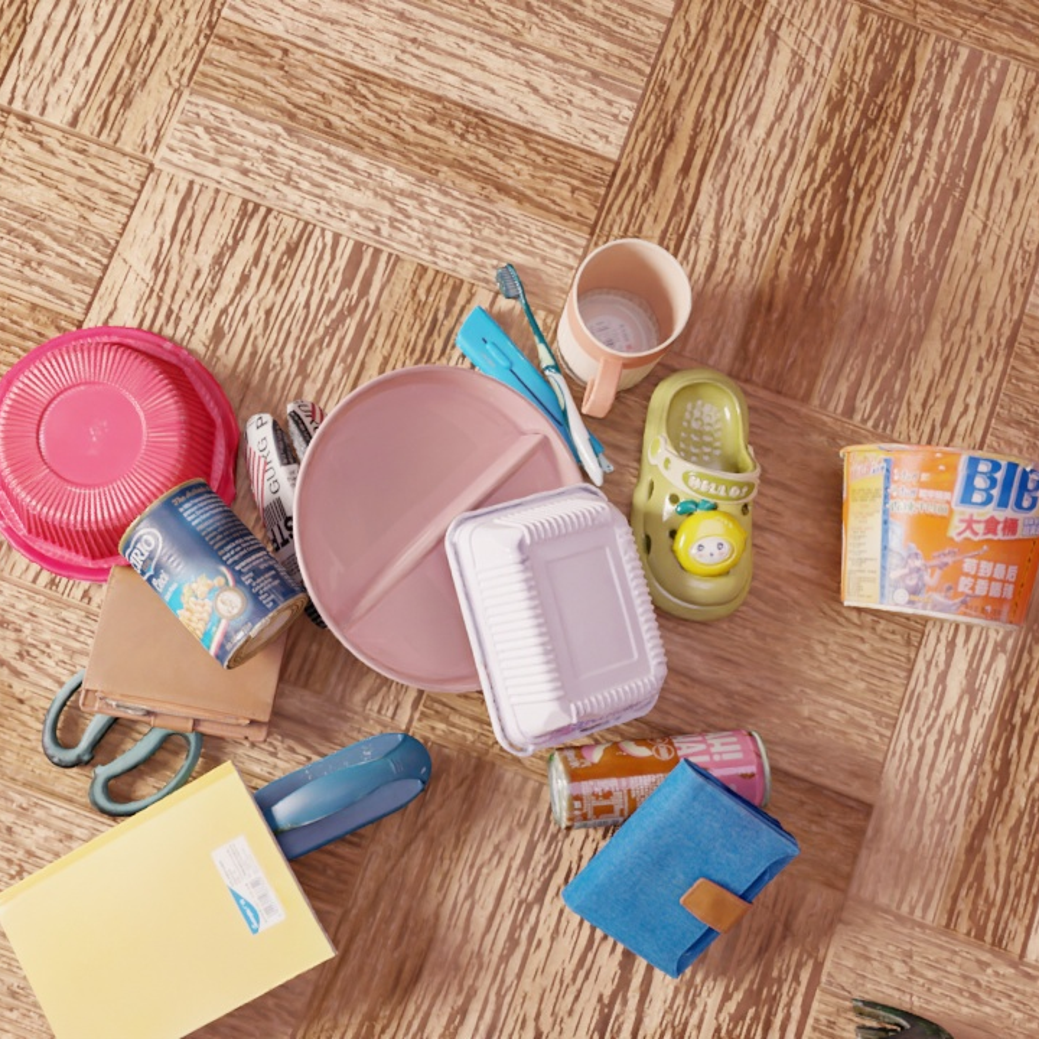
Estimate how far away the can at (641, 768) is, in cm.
92.3
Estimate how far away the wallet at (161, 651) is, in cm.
91.9
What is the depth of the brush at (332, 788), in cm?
90.3
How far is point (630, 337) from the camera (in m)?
0.910
